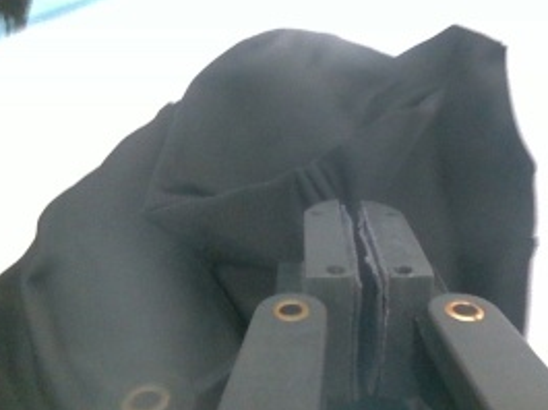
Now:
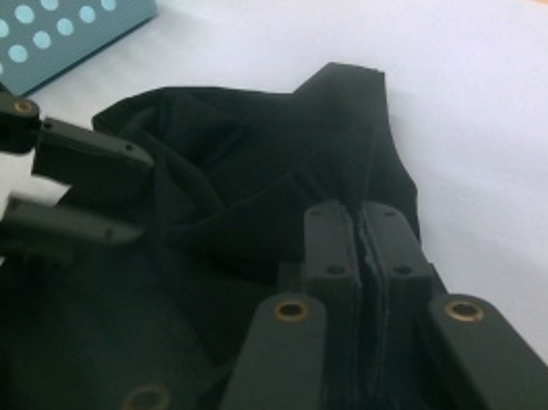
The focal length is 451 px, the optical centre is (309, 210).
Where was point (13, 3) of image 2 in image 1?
out of view
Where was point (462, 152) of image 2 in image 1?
[535, 136]
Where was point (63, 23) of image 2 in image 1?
out of view
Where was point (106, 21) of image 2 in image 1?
out of view
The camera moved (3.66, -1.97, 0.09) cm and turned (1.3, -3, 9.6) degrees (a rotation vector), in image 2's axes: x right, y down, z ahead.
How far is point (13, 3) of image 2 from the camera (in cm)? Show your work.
In image 1: out of view, so can't triangulate
Depth by eye ≈ 23.2 cm
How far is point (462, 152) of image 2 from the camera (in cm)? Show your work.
In image 1: (535, 136)
Lens distortion: small
With the camera's turn undone = (535, 136) rotated by (-1.3, 3, -9.6) degrees = (549, 105)
Parallax in x = 549 - 462 = 87 px
Pixels from centre = 549 - 309 = 240 px
Depth = (focal length * move right - pixels from centre * move ahead) / parallax = (451 * 3.66 - 240 * 0.09) / 87 = (1650.66 - 21.6) / 87 = 1629.06 / 87 = 18.7 cm
